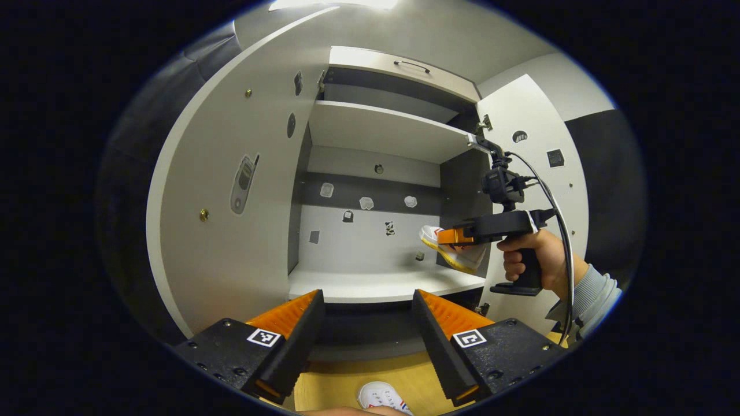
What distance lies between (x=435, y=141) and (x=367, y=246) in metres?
0.423

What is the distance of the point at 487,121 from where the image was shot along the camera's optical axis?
1.247ft

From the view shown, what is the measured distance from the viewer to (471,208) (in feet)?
1.566

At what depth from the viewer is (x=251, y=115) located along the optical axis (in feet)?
0.328

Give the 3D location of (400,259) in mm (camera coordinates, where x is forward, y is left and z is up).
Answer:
(606, -107, -194)

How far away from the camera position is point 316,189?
21.64 inches

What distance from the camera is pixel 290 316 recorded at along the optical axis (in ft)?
0.314

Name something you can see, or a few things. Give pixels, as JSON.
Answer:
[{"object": "wooden floor", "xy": [346, 381]}]

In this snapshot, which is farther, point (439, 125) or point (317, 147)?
point (317, 147)

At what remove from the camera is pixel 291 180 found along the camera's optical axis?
268 millimetres

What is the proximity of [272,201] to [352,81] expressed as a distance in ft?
1.502

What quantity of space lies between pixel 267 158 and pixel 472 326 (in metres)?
0.227

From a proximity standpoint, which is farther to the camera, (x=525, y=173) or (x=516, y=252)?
(x=525, y=173)

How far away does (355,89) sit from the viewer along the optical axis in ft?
1.439

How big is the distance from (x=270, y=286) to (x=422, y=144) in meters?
0.545

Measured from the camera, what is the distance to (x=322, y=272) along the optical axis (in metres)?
0.460

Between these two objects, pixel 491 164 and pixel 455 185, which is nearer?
pixel 491 164

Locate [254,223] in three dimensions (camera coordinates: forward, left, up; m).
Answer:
(0.145, 0.104, -0.015)
